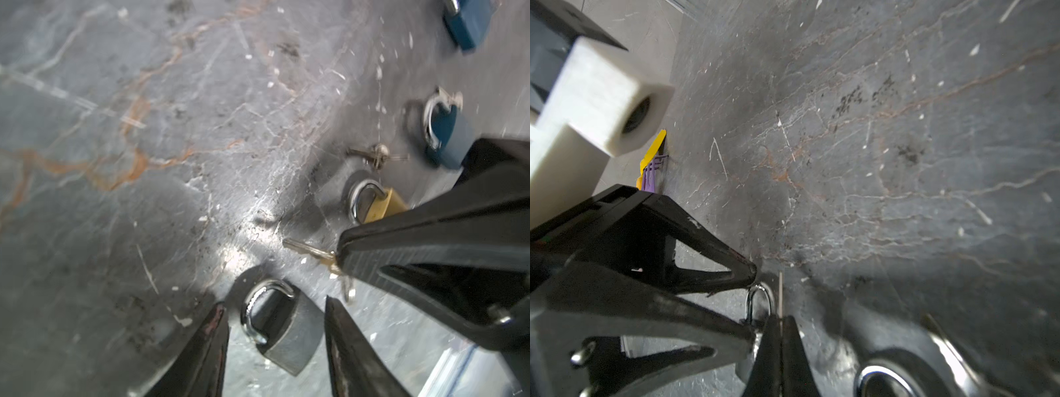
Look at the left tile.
the silver lock at pixel column 287, row 339 distance to camera: 10.6 cm
camera depth of the gold lock at pixel column 383, row 206: 13.2 cm
the key at pixel column 303, row 248 depth: 11.5 cm
estimated depth of pixel column 408, row 28: 12.9 cm
